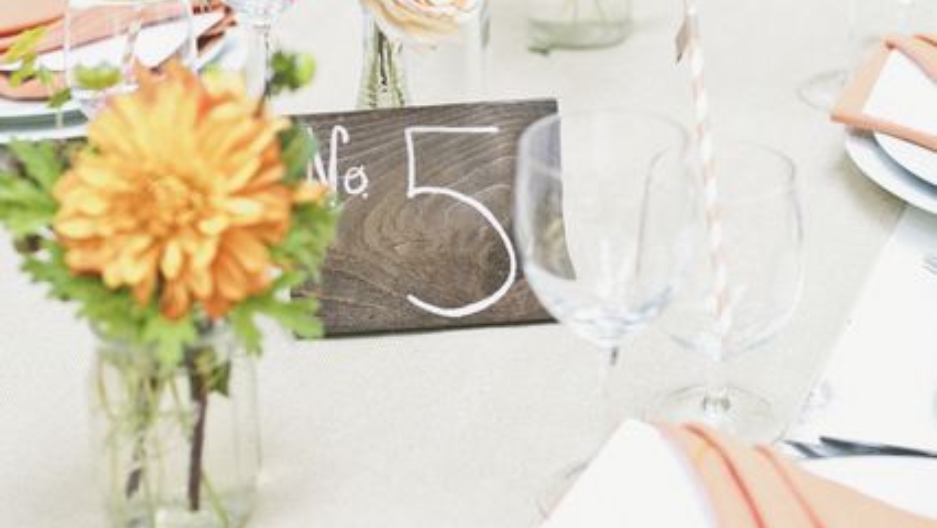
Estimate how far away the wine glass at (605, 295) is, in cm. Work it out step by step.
Edges: (600, 111), (600, 445)
True size ≈ 16.6 cm
Size in pixels = 445 - 111 = 334 px
Focal length ≈ 1870 px
Depth = focal length * true size / size in pixels = 1870 * 16.6 / 334 = 92.9 cm
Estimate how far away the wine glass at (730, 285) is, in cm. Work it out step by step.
Edges: (760, 146), (711, 424)
True size ≈ 14.4 cm
Size in pixels = sqrt((760 - 711)^2 + (424 - 146)^2) = 282 px
Depth = focal length * true size / size in pixels = 1870 * 14.4 / 282 = 95.5 cm
